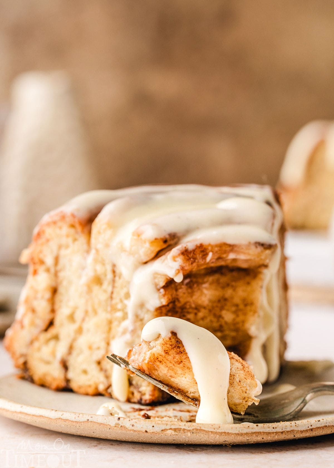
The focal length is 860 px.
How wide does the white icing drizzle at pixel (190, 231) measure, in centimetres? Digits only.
8.4
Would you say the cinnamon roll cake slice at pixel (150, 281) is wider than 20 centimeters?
Nope.
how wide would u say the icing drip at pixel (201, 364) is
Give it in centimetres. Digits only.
1.2
